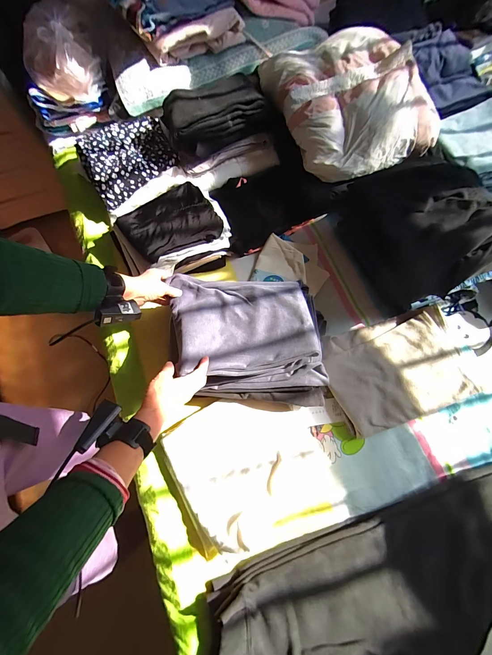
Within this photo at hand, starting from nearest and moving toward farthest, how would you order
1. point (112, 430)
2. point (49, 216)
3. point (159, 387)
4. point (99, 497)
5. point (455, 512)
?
point (99, 497)
point (112, 430)
point (159, 387)
point (455, 512)
point (49, 216)

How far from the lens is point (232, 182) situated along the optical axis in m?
0.843

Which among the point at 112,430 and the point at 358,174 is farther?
the point at 358,174

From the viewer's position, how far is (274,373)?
23.55 inches

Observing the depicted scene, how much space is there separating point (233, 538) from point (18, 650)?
401 millimetres

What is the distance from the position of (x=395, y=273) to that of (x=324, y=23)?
1.043 metres

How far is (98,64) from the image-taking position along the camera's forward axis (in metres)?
0.847

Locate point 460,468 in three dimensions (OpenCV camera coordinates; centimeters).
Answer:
(46.8, 31.0, 60.8)

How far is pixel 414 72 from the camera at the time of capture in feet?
2.270

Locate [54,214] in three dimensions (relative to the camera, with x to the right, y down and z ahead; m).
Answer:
(-1.104, -0.655, 1.604)

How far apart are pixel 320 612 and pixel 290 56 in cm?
138.0

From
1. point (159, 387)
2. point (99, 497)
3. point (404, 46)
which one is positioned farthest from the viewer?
point (404, 46)

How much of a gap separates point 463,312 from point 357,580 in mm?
661

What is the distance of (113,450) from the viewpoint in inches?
13.90

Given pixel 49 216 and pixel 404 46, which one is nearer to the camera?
pixel 404 46

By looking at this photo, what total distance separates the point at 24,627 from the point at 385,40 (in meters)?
1.239

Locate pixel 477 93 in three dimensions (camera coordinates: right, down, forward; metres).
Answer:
(0.712, -0.720, 0.854)

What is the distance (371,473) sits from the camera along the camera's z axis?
2.020ft

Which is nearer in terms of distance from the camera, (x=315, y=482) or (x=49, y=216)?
(x=315, y=482)

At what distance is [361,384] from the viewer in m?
0.648

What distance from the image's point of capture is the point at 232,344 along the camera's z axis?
1.954ft

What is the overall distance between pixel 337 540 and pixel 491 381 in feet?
1.663

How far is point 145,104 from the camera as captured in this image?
88.5cm
